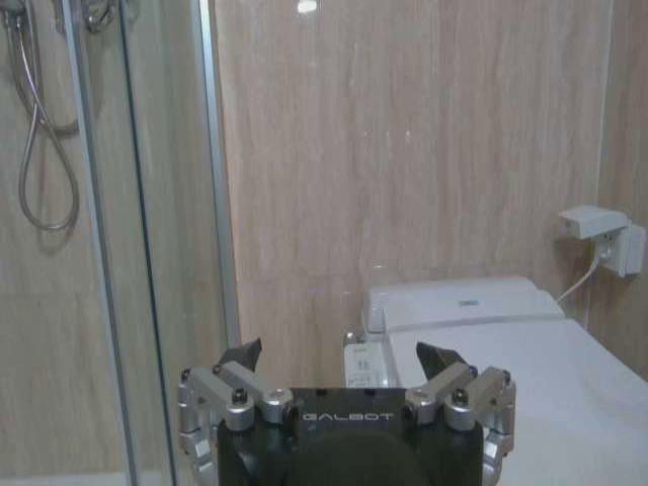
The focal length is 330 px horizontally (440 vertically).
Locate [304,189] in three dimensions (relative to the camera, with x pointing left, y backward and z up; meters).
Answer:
(0.072, -0.930, 0.123)

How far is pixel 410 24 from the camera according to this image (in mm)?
875

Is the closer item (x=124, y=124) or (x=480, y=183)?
(x=124, y=124)

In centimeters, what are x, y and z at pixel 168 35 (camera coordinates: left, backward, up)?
(38.5, -76.9, 37.8)

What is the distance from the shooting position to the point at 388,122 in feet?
2.97

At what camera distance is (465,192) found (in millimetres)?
935

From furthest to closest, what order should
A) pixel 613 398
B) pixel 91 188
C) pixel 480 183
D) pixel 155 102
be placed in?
1. pixel 480 183
2. pixel 155 102
3. pixel 91 188
4. pixel 613 398

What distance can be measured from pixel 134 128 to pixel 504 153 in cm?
92.2

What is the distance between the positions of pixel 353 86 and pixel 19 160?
950 millimetres

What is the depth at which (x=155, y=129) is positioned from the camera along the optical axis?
66.3 cm

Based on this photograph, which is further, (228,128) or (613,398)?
(228,128)

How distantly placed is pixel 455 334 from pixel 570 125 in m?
0.63

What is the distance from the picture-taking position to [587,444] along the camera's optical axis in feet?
1.55

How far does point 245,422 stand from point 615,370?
674mm

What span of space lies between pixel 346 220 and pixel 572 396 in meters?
0.59

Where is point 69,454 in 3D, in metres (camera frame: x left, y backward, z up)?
(0.828, -1.022, -0.493)

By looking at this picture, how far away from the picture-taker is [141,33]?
673 mm

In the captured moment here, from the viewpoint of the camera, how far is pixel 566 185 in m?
0.94

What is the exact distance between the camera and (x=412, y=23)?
874 millimetres

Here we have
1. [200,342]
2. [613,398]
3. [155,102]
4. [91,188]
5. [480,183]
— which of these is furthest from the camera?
[480,183]

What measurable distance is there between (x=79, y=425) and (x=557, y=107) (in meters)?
1.60

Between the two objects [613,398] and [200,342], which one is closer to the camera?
[613,398]

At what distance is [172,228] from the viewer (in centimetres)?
72.7
